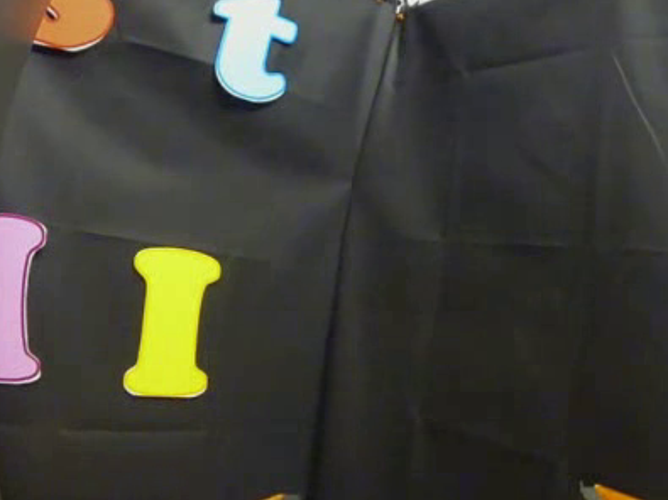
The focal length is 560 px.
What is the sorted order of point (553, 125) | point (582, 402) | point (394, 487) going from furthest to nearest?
point (394, 487) > point (553, 125) > point (582, 402)

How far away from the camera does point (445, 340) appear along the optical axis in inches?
36.60

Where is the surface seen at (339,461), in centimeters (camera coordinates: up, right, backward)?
(-52.2, -0.5, -110.2)

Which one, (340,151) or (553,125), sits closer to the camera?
(553,125)

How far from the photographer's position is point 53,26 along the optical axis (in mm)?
816

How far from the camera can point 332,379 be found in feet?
3.798

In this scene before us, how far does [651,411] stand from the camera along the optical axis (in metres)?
0.604

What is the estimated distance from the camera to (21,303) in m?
0.830

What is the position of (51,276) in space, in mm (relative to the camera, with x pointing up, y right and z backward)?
(-50, -503, -867)

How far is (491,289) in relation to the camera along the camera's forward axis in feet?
2.849

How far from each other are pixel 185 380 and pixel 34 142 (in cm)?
57.1

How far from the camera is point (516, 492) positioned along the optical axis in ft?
2.473

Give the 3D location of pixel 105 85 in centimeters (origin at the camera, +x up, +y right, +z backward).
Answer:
(33.6, -43.2, -89.9)

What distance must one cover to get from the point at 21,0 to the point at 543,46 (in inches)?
32.89

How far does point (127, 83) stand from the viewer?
92.2cm

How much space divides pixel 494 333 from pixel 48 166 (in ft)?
2.733

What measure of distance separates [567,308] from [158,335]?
723 millimetres

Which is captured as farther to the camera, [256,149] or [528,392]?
[256,149]

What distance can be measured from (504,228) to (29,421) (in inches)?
36.76

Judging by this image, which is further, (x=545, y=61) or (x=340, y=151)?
(x=340, y=151)

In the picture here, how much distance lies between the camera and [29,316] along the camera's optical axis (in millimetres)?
841

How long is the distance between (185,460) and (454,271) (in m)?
0.685

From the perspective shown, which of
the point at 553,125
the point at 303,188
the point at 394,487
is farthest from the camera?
the point at 303,188
